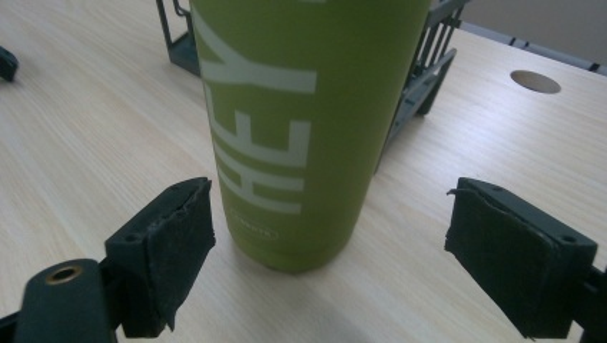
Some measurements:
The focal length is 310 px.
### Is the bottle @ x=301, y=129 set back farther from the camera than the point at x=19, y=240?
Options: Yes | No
No

